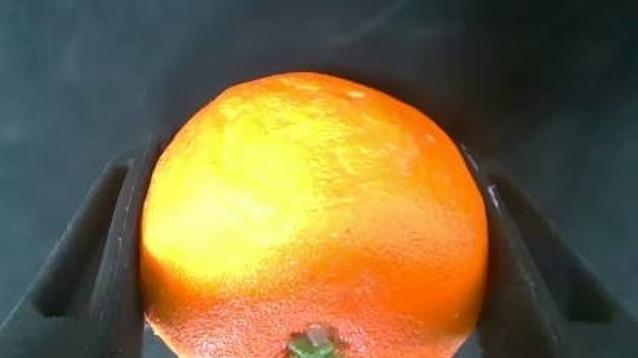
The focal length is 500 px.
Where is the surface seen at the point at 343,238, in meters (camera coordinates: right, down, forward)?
(0.004, 0.011, 0.089)

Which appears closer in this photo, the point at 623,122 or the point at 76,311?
the point at 76,311

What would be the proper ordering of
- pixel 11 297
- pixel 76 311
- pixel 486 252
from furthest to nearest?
pixel 11 297 → pixel 486 252 → pixel 76 311

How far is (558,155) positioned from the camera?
0.132 m

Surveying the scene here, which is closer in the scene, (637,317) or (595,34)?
(595,34)

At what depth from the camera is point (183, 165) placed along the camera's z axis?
3.90 inches

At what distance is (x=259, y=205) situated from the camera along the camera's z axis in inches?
3.53

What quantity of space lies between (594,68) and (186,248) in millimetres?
97

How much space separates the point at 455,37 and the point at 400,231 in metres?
0.047

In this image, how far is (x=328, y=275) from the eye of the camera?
0.089 m

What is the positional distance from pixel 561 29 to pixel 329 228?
0.068 metres

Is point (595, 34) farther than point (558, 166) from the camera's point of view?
No

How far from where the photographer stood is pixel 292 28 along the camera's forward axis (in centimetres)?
10.8

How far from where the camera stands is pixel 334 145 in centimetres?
9.6

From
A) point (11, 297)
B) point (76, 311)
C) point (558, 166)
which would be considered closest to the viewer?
point (76, 311)

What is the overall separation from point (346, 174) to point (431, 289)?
27 mm

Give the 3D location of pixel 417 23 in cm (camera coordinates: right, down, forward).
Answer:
(2.1, -3.3, 10.9)

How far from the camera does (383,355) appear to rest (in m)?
0.098

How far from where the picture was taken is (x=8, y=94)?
114 millimetres

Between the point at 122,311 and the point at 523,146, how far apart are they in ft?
0.334

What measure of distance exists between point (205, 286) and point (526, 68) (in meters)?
0.085

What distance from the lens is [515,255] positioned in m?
0.098

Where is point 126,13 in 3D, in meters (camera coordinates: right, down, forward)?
(-0.041, -0.036, 0.104)
